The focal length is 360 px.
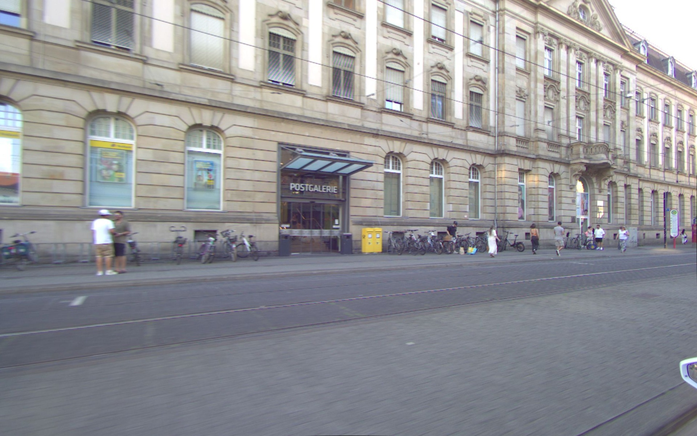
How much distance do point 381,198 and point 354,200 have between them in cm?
176

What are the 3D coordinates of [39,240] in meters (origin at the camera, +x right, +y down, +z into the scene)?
(-10.66, 0.65, 12.24)

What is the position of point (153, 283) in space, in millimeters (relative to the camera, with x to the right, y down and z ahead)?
(-4744, 1452, 8564)

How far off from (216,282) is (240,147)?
8.59m

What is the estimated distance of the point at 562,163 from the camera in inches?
1073

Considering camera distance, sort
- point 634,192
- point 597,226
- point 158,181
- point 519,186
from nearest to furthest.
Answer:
1. point 158,181
2. point 519,186
3. point 597,226
4. point 634,192

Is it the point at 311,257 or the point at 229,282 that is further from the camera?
the point at 311,257

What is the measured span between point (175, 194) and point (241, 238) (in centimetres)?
316

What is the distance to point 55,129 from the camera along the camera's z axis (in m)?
12.7

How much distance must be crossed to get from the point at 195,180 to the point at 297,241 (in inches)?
329

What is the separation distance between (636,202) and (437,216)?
89.7ft

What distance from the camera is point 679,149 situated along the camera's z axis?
4104cm

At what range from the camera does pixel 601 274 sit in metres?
11.0

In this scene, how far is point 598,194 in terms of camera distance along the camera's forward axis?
29966 millimetres

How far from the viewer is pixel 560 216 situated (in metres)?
27.1

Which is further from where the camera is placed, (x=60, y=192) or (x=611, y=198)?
(x=611, y=198)

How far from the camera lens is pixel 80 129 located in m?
13.1

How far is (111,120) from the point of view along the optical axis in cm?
1397

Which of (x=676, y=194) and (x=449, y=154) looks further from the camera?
(x=676, y=194)

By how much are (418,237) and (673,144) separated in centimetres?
3891

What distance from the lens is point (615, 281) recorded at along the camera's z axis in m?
9.49

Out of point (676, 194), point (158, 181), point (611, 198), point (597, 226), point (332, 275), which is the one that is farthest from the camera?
point (676, 194)

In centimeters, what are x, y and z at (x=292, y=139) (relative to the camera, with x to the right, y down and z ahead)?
(-283, -376, 1718)
